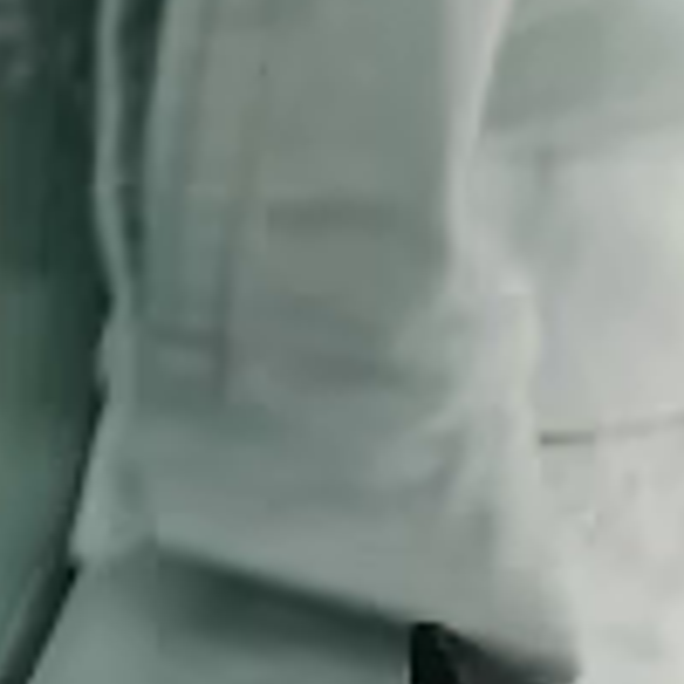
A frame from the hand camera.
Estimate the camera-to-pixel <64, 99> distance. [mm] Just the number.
183
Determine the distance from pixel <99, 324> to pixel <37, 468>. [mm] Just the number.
20
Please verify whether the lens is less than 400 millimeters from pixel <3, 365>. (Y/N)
Y
